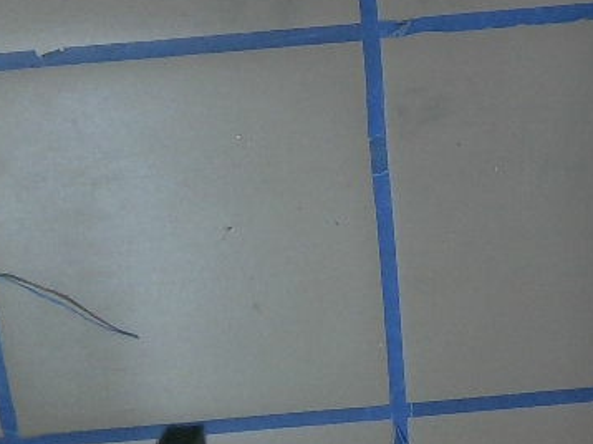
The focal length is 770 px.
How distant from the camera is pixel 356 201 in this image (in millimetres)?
461

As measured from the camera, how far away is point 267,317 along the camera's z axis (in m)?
0.487

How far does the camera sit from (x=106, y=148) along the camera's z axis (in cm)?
46.4

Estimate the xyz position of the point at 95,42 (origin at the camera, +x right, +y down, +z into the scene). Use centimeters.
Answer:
(-11.4, -10.3, 44.7)

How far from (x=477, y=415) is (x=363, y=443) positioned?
76 millimetres

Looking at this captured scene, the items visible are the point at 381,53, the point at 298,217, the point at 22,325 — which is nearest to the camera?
the point at 381,53

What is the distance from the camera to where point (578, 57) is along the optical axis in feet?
1.400

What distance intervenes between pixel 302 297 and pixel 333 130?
0.106 metres

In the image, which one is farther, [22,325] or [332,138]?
[22,325]

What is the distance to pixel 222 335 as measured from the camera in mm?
492

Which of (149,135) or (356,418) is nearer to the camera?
(149,135)

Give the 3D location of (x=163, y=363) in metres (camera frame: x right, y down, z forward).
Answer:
(-0.082, 0.087, 0.500)

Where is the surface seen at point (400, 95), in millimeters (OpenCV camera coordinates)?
(60, -74, 441)

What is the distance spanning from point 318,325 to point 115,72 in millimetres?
194

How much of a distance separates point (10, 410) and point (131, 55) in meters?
0.239

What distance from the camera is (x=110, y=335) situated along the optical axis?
0.497 metres

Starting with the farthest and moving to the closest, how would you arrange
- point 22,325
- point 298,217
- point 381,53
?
point 22,325
point 298,217
point 381,53

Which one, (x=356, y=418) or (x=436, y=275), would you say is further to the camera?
(x=356, y=418)

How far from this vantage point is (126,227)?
1.565 feet

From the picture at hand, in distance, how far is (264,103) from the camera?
1.474ft

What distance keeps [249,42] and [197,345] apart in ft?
0.624

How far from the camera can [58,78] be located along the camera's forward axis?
0.455m

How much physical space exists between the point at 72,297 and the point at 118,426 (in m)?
0.090
